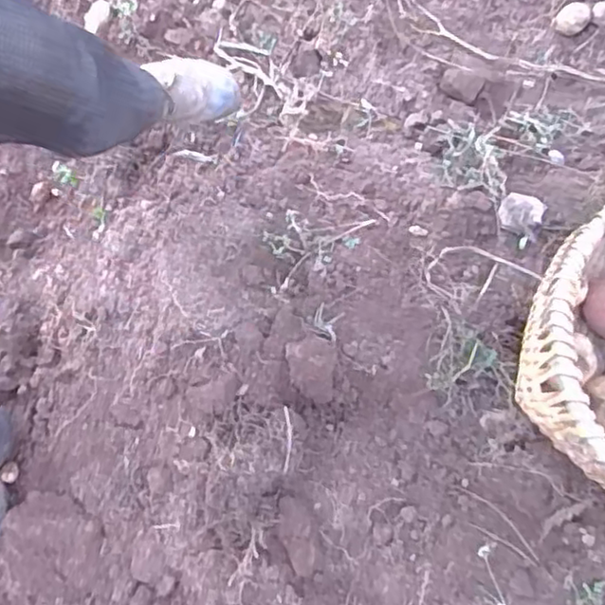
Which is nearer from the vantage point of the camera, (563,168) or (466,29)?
(563,168)

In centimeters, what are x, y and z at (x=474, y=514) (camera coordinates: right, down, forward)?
(19.9, 24.4, 76.9)

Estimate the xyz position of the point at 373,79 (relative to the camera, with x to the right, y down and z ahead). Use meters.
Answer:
(0.122, -0.385, 1.118)

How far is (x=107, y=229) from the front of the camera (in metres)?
1.069

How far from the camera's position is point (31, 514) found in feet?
2.837

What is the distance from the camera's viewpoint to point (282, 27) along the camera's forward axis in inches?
46.12

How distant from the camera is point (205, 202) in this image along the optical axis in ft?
3.440

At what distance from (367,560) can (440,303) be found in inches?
13.57

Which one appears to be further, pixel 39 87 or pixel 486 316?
pixel 486 316

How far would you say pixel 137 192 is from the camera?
1117mm

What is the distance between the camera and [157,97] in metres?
0.953

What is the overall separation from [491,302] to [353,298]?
0.192 meters

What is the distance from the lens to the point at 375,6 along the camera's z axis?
115.7 centimetres

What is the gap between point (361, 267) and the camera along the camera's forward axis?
3.184 ft

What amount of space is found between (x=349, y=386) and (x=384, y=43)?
2.060ft

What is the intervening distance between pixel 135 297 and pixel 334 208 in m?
0.332

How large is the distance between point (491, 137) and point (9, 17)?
707 millimetres

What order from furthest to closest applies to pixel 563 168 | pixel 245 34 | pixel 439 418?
pixel 245 34
pixel 563 168
pixel 439 418

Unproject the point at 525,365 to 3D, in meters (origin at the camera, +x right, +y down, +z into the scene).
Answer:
(0.247, 0.069, 0.728)

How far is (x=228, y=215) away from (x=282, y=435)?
0.366 meters

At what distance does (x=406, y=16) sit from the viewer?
1137 millimetres

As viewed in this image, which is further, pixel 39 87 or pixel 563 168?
pixel 563 168

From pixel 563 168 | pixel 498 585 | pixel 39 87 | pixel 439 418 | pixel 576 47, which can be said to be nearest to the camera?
pixel 39 87
